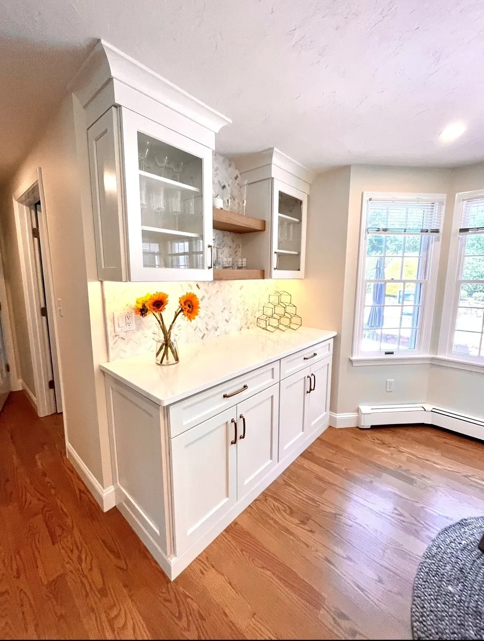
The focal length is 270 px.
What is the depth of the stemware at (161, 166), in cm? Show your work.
Edge pixels: (161, 155), (160, 176)
Physical size ≈ 11.5 cm
Size in pixels = √((161 − 160)² + (176 − 155)²) = 21 px
Distance from the camera = focal length × physical size / size in pixels = 270 × 11.5 / 21 = 147.9 cm
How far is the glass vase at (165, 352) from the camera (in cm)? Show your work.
Edge pixels: (163, 339), (163, 365)
Physical size ≈ 14.6 cm
Size in pixels = 365 − 339 = 26 px
Distance from the camera = focal length × physical size / size in pixels = 270 × 14.6 / 26 = 151.6 cm
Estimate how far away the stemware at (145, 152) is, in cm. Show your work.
Edge pixels: (145, 136), (146, 172)
Physical size ≈ 17.6 cm
Size in pixels = √((146 − 145)² + (172 − 136)²) = 36 px
Distance from the camera = focal length × physical size / size in pixels = 270 × 17.6 / 36 = 132.0 cm
